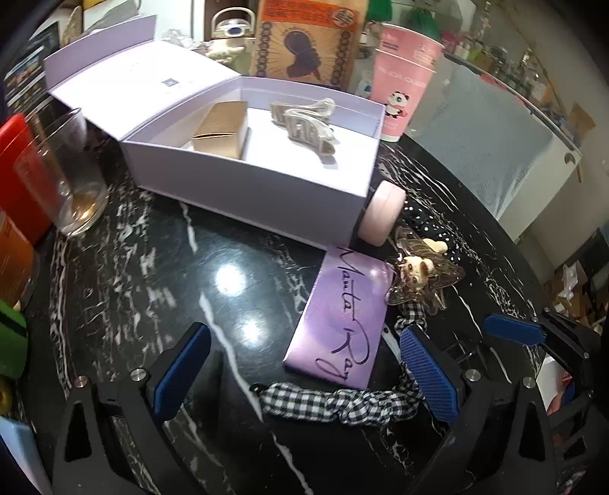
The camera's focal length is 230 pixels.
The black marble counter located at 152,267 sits 5.9 in from the camera.
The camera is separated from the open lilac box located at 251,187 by 5.9 in.
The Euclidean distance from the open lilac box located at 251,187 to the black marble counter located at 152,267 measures 3.8 in.
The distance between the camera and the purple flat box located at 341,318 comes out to 5.2 in.
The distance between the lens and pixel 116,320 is 4.9 in.
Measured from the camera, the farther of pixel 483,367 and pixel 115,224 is pixel 115,224.
